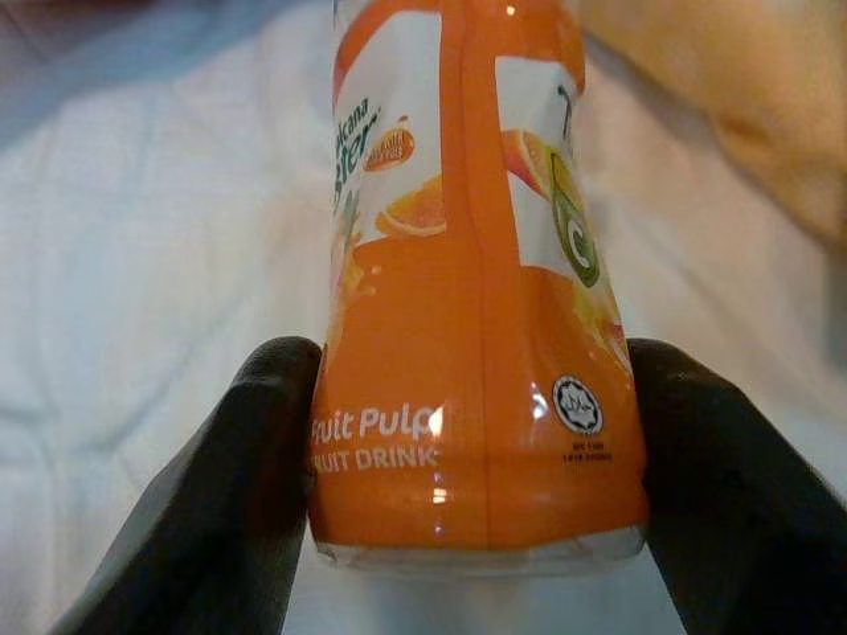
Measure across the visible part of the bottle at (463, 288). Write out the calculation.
Real size ≈ 4.4 cm
Endpoints: (332, 288), (612, 288)
Size in the image = 612 − 332 = 280 px
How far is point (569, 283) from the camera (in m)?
0.08
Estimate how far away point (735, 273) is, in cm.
13.6
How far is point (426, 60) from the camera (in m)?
0.09
